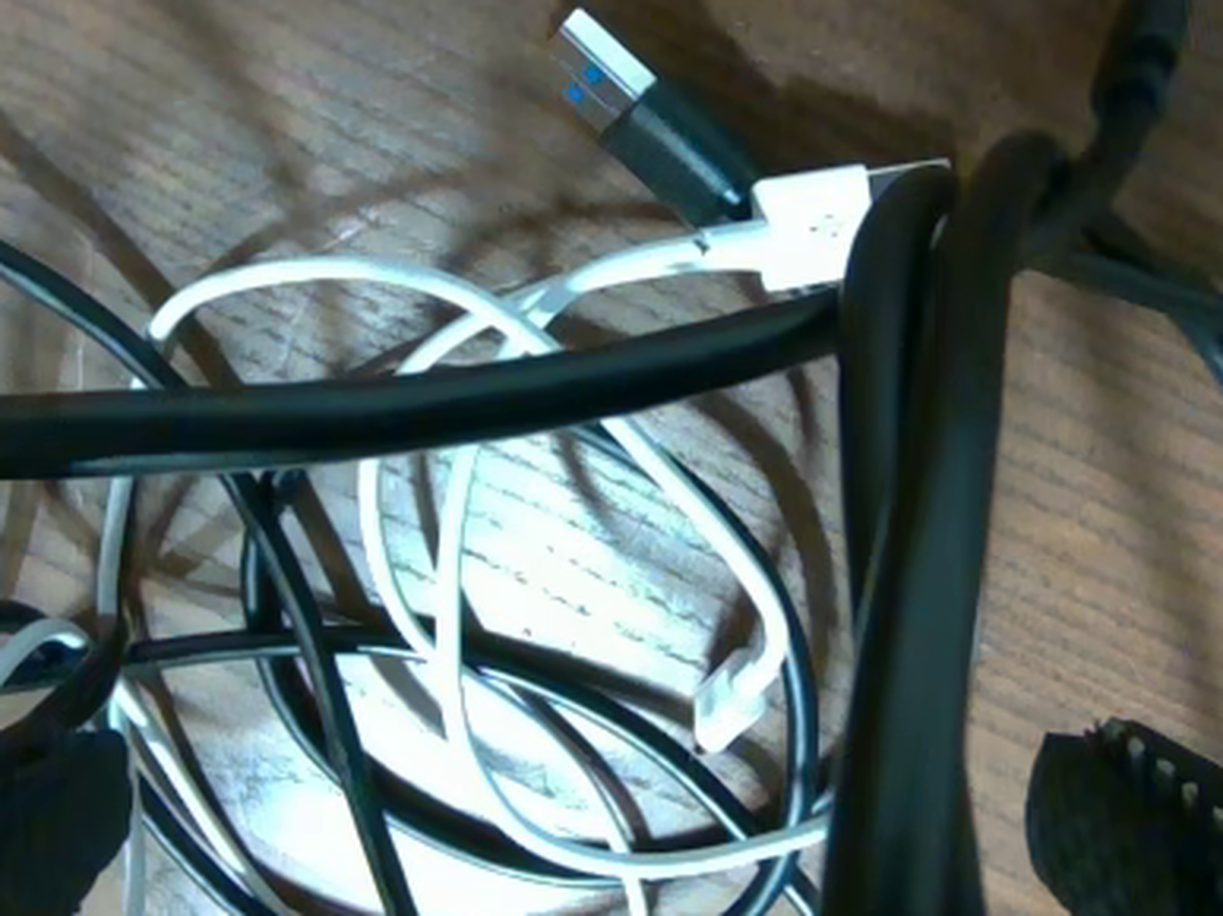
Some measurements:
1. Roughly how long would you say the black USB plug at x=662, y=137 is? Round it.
It comes to about 3 centimetres.
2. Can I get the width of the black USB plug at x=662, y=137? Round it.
Probably around 1 centimetre.
